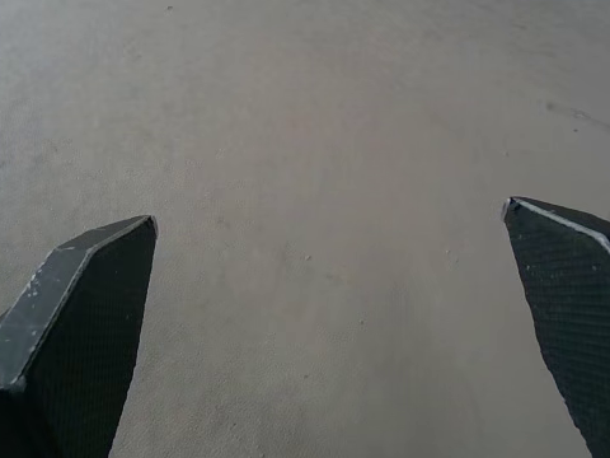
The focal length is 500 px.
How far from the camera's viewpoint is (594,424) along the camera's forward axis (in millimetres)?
76

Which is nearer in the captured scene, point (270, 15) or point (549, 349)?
point (549, 349)

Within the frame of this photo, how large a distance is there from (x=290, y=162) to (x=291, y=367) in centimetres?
6.4

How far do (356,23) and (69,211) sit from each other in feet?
0.449

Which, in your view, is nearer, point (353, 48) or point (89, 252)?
point (89, 252)

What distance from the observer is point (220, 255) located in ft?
0.443

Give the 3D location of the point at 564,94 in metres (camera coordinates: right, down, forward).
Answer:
(0.106, -0.055, 0.205)

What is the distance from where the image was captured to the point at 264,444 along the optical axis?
11.2 cm

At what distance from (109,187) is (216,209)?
0.100ft

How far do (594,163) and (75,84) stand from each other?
0.183m

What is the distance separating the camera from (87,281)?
70 mm

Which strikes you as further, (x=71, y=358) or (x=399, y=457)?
(x=399, y=457)

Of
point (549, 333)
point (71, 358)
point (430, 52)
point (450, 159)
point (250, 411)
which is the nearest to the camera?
point (71, 358)

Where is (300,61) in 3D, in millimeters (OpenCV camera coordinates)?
(-2, -62, 184)

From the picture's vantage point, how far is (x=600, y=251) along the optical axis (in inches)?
2.91

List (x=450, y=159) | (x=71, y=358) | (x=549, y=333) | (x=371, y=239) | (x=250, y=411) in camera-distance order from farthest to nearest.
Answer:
(x=450, y=159) → (x=371, y=239) → (x=250, y=411) → (x=549, y=333) → (x=71, y=358)

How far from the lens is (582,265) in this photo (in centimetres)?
7.8

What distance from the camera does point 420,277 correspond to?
143 millimetres

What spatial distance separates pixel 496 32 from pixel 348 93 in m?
0.090

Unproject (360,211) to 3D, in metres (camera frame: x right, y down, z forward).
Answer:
(0.017, -0.005, 0.152)

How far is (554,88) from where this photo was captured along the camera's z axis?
0.674 feet

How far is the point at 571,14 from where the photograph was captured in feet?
0.794
